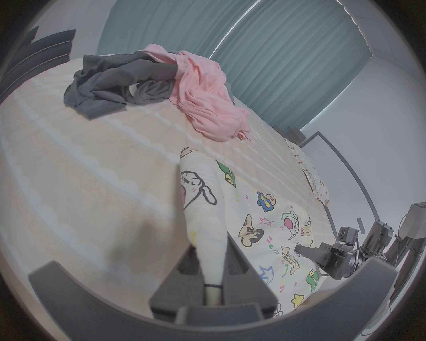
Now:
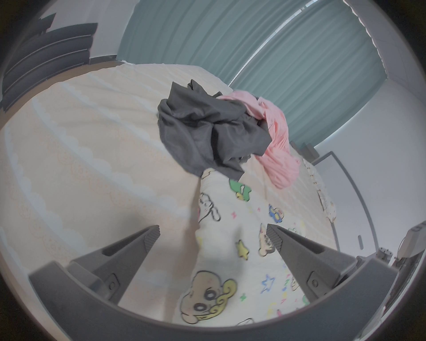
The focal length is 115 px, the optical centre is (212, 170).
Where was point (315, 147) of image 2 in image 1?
[300, 130]
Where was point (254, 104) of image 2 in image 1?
[161, 51]
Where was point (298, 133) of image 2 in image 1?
[280, 115]
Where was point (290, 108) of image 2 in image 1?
[267, 89]
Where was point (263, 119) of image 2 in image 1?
[174, 63]
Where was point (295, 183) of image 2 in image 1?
[258, 148]
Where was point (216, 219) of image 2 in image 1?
moved
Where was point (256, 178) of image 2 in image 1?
[156, 118]
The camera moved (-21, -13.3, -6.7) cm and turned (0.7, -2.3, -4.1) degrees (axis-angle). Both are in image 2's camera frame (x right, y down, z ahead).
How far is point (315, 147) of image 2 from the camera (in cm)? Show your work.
In image 1: (300, 130)
Lens distortion: too large to triangulate
Estimated depth ~ 153.3 cm
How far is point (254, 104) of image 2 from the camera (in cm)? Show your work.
In image 1: (161, 51)
Lens distortion: too large to triangulate
Estimated depth ~ 26.1 cm
